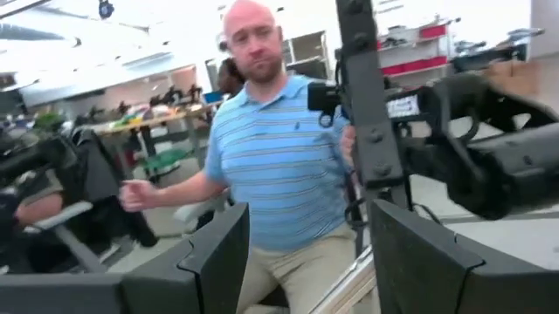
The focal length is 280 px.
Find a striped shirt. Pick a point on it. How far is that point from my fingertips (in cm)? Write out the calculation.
Where the fingertips would meet: at (308, 209), depth ≈ 11.0 cm
Striped shirt: at (274, 157), depth ≈ 72.5 cm
Ahead = object depth - fingertip depth = 72.5 - 11.0 = 61.5 cm
Right of the fingertips ≈ -2.8 cm
Down from the fingertips ≈ -2.6 cm
Distance = √(ahead² + right² + down²) = √(61.5² + (-2.8)² + (-2.6)²) = 61.6 cm
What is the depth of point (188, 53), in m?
4.994
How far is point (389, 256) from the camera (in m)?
0.090
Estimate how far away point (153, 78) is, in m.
5.014
